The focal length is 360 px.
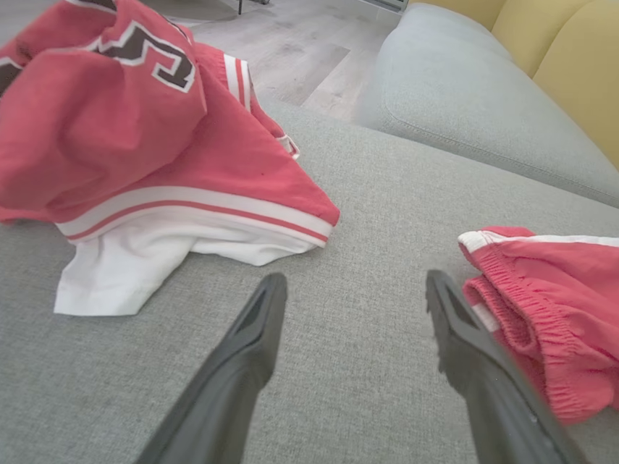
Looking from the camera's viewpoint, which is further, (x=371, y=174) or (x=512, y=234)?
(x=371, y=174)

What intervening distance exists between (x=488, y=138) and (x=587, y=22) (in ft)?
3.225

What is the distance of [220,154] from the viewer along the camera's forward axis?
0.705 ft

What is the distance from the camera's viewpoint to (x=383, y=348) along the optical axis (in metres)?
0.198

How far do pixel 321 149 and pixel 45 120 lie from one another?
0.832ft

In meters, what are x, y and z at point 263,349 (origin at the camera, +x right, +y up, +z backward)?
(-0.010, -0.027, -0.081)

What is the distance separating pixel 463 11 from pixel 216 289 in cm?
291.8

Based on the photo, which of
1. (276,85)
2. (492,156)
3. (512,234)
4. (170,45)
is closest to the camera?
(170,45)

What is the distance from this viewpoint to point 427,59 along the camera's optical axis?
0.880 metres

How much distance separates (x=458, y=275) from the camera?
24.9 cm

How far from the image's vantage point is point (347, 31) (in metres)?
2.767

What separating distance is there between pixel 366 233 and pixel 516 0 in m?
2.542

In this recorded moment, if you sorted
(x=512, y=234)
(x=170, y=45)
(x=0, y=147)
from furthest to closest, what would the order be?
(x=512, y=234) > (x=170, y=45) > (x=0, y=147)

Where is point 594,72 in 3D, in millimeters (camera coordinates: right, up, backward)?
(852, 484, -966)

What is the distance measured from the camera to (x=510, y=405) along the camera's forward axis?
5.8 centimetres

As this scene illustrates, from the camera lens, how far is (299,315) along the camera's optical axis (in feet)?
0.678

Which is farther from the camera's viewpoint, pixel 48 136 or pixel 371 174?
pixel 371 174

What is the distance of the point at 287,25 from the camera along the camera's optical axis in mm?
2405

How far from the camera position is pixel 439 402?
181 mm

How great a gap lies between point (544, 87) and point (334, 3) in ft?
9.406

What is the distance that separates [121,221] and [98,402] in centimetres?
9.5

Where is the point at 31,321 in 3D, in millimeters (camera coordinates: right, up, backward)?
(-137, -45, -186)

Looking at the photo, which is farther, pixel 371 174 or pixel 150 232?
pixel 371 174
